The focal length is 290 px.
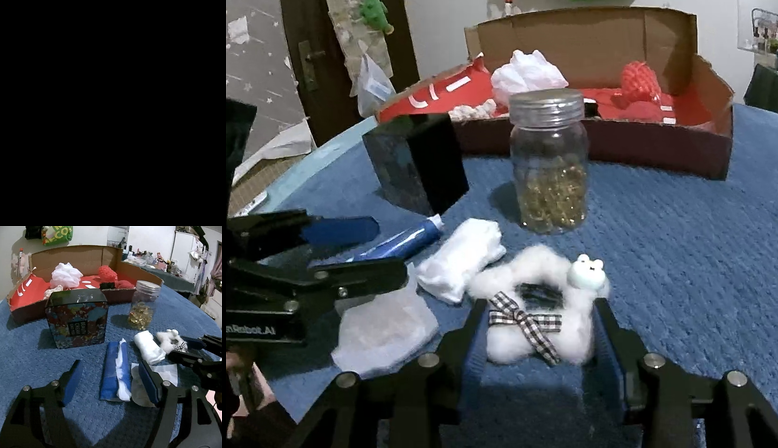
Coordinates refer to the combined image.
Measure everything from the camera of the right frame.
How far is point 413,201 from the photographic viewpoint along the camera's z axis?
20.8cm

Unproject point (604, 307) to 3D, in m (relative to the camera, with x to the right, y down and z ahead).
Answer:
(0.038, 0.031, 0.100)

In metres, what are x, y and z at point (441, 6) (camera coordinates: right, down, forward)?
(-0.380, -1.198, 1.242)

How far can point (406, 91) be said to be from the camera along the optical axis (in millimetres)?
333

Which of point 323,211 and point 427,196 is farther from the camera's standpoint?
point 323,211

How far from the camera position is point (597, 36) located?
0.35 meters

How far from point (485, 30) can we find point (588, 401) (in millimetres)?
522

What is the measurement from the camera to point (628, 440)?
0.07m

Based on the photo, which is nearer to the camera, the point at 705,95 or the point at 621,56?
the point at 705,95

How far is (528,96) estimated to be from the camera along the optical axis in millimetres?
138

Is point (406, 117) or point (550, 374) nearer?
point (550, 374)

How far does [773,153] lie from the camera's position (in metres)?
0.19

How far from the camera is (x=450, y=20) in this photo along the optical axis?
1.28 metres

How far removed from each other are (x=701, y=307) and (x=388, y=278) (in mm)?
152

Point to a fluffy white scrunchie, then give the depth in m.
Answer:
[534, 330], 0.101 m

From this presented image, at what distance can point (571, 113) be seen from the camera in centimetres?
13.0

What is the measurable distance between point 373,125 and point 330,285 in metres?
0.54

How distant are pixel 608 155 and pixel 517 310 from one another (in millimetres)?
153
